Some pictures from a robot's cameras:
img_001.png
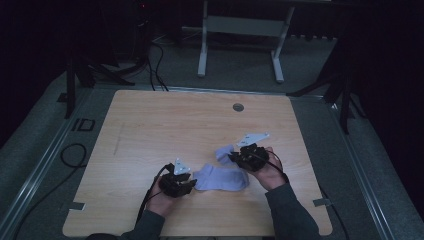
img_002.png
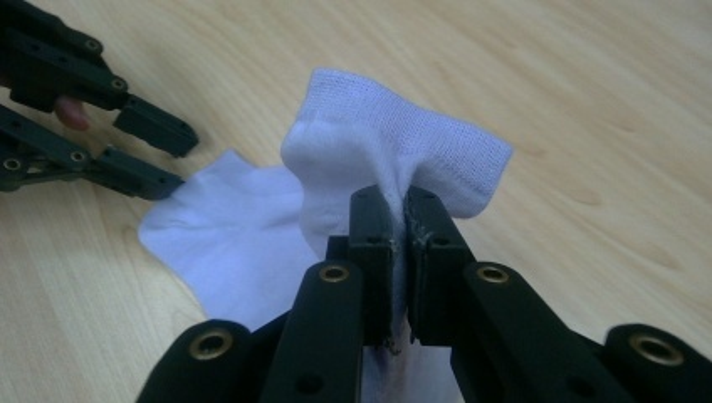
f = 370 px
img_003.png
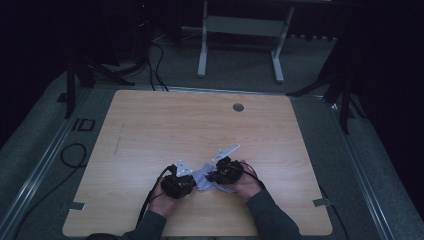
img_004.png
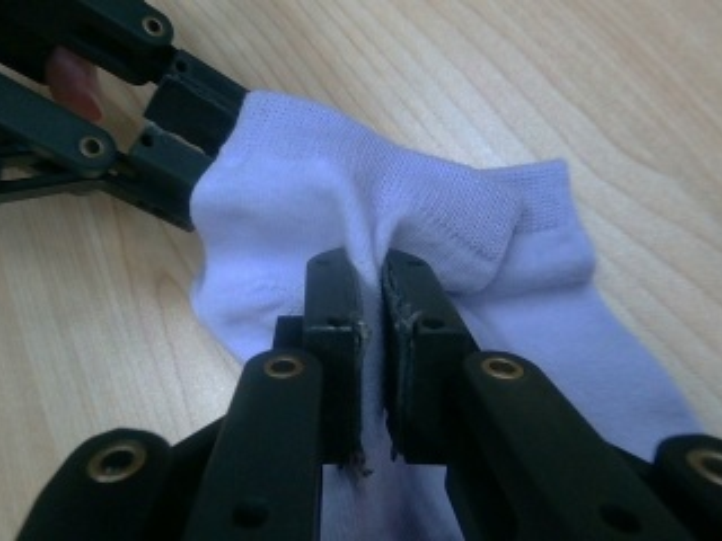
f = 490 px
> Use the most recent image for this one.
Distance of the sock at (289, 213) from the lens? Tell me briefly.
About 94 millimeters.
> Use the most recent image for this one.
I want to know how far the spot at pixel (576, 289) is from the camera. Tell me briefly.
About 107 millimeters.
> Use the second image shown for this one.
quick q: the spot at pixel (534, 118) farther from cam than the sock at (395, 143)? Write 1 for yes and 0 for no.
1
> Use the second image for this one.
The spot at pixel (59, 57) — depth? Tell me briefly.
It's 171 millimeters away.
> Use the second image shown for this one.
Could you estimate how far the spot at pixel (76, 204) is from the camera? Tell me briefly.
About 207 millimeters.
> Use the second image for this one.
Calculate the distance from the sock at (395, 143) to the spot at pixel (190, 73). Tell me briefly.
roughly 214 millimeters
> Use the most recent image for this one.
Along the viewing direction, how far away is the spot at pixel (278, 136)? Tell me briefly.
Somewhere near 95 millimeters.
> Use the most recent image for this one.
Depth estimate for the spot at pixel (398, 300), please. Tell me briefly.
Estimated at 85 millimeters.
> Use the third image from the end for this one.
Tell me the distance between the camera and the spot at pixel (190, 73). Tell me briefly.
About 254 millimeters from the camera.
